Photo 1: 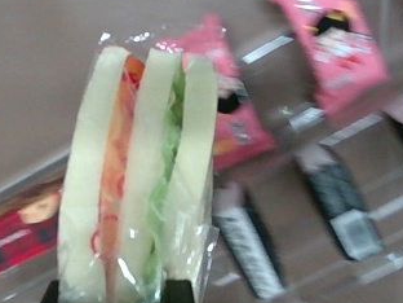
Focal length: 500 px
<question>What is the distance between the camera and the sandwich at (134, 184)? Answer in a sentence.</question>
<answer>Relative to the camera, the sandwich at (134, 184) sits at a depth of 150 millimetres.</answer>
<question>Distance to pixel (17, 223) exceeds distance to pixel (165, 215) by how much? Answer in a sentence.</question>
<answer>The distance from the camera to pixel (17, 223) exceeds that to pixel (165, 215) by 240 millimetres.</answer>
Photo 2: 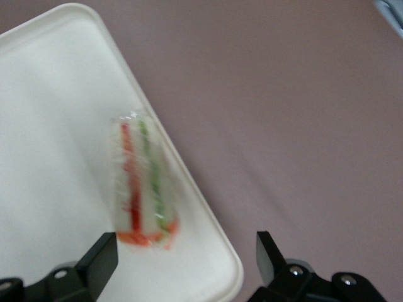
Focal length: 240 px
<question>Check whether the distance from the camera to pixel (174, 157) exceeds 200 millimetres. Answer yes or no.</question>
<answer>Yes</answer>
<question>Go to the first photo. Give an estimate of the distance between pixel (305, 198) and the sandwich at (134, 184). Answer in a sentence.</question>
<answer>The real-world distance between pixel (305, 198) and the sandwich at (134, 184) is approximately 357 millimetres.</answer>
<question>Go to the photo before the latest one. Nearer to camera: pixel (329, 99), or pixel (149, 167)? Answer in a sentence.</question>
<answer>The nearer to the camera, of pixel (329, 99) and pixel (149, 167), is pixel (149, 167).</answer>
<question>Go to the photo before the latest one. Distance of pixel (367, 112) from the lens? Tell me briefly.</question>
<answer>The distance between the lens and pixel (367, 112) is 399 millimetres.</answer>
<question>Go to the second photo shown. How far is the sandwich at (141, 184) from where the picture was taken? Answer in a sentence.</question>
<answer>By my estimate, the sandwich at (141, 184) is 246 millimetres from the camera.</answer>
